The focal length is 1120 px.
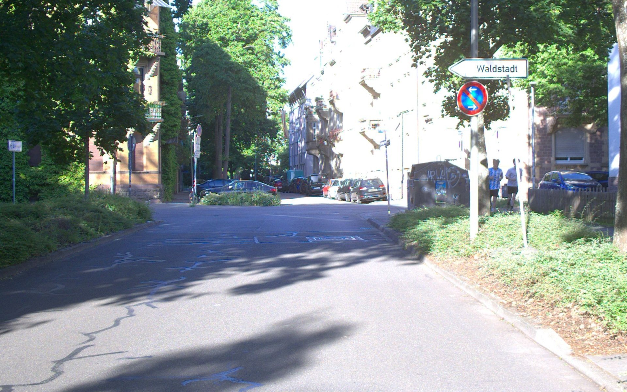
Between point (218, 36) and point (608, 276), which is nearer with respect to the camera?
point (608, 276)

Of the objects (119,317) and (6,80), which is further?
(6,80)

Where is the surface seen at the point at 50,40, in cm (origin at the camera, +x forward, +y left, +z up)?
(2383, 557, 320)

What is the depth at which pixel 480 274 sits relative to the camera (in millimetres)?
16508

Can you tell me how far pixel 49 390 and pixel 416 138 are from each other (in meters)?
60.7

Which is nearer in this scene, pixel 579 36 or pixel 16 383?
pixel 16 383

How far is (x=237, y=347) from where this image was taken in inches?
401

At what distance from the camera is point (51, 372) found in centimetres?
897

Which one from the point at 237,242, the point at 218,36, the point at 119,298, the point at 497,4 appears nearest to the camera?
the point at 119,298

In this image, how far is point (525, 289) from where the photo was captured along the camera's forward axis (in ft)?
44.9

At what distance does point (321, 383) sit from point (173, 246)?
17071 millimetres

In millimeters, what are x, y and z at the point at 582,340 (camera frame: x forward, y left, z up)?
(10140, -2453, -1335)

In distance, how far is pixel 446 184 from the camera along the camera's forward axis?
32.2 meters

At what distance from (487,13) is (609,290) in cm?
1314

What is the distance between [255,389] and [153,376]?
33.8 inches

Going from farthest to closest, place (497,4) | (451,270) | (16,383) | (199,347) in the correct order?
(497,4), (451,270), (199,347), (16,383)

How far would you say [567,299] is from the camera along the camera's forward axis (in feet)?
38.8

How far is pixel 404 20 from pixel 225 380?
1944 centimetres

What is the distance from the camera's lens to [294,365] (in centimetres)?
920

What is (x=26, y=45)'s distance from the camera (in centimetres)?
2040

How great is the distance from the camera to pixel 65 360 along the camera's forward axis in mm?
9637

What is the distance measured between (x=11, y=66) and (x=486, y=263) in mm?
12274

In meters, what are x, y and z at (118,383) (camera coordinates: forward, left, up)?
(8.50, 1.46, -1.44)
